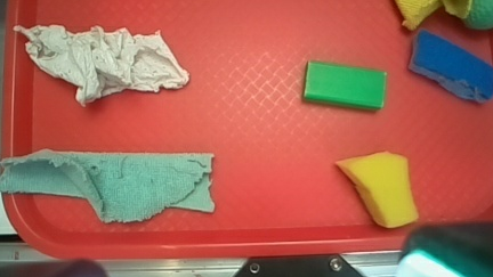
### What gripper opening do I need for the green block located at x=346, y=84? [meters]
0.031 meters

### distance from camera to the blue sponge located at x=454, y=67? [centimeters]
27.8 centimeters

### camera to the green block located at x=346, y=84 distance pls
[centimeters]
28.3 centimeters

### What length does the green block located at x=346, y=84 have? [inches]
2.4 inches

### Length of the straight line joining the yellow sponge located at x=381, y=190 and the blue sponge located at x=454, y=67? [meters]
0.110 meters

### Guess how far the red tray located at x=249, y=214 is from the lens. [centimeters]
28.8 centimeters

